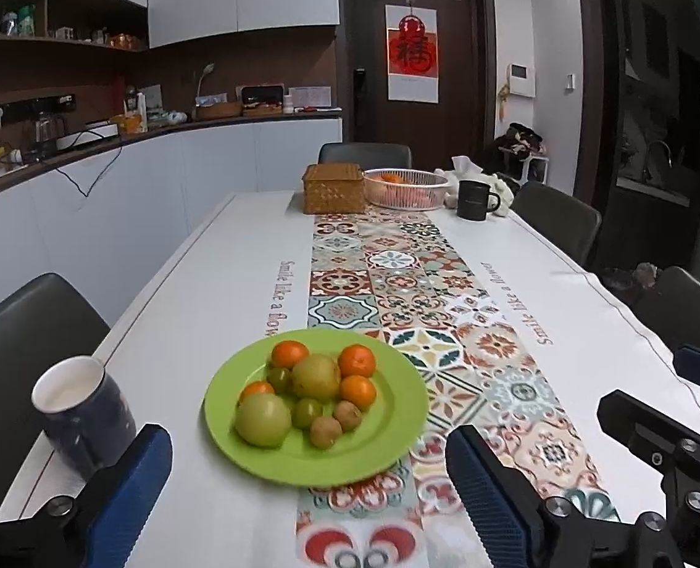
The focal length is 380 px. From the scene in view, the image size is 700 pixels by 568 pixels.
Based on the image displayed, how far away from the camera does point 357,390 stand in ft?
1.145

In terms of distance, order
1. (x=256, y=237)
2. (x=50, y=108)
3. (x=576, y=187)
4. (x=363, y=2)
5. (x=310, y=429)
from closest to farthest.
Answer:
(x=310, y=429) → (x=256, y=237) → (x=50, y=108) → (x=576, y=187) → (x=363, y=2)

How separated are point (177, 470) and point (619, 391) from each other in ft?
1.093

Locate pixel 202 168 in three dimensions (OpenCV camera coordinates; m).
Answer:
(-0.784, -0.649, 1.903)

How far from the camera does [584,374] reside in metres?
0.415

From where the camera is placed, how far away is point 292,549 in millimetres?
227

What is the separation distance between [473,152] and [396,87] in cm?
65.8

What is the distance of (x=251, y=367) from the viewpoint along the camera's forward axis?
396 mm

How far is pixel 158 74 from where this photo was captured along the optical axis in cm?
185.9

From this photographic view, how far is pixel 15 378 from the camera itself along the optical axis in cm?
31.8

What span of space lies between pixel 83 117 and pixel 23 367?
5.810ft

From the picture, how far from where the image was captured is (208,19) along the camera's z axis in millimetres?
1523

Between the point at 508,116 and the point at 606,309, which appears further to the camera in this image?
the point at 508,116

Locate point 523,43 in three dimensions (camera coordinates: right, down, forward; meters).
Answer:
(1.145, -1.561, 1.894)

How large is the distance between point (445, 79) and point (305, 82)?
914mm

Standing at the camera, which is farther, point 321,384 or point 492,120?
point 492,120

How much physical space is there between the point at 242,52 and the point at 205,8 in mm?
401

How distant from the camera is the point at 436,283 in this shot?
62.5 centimetres

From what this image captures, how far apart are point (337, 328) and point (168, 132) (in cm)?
170.7

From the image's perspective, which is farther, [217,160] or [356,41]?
[356,41]

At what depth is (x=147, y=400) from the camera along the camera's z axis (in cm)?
36.0

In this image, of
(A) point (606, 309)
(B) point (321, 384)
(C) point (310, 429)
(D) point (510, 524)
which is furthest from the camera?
(A) point (606, 309)

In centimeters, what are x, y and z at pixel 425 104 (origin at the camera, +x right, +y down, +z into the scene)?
(50.9, -117.7, 226.0)
